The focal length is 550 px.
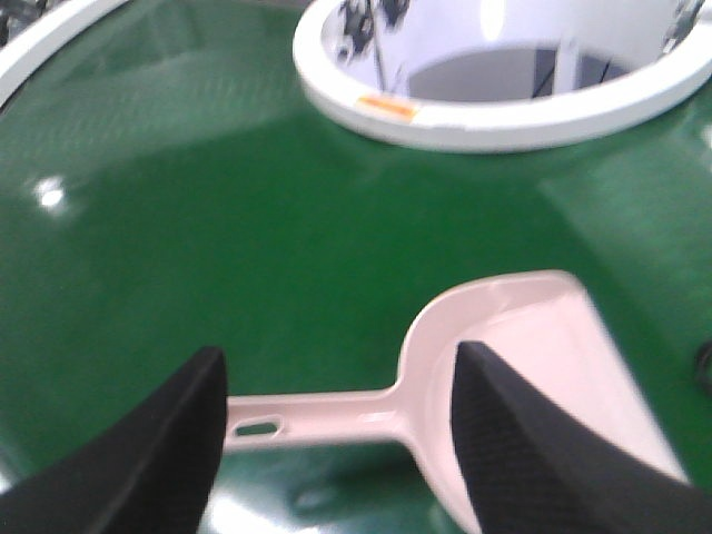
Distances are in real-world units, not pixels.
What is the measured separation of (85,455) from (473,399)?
6.9cm

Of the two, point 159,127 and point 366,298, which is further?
point 159,127

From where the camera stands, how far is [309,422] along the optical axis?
34.0 cm

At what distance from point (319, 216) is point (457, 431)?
0.466 m

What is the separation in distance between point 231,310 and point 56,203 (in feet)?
1.056

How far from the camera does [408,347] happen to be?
1.245 ft

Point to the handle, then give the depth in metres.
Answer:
(312, 418), 0.341 metres

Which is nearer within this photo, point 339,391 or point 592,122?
point 339,391

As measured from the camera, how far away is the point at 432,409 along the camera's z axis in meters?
0.400

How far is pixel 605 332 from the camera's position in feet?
1.414

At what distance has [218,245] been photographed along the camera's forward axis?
57.7 centimetres

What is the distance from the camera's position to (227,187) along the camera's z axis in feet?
2.106

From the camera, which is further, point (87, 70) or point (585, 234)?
point (87, 70)

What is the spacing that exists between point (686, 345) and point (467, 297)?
16.3cm

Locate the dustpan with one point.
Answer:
[504,353]

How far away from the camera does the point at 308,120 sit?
70.7 centimetres

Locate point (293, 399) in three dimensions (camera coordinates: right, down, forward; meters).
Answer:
(-0.032, 0.099, 0.346)

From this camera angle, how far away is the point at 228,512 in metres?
0.391

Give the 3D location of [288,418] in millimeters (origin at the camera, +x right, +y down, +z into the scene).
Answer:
(-34, 110, 342)
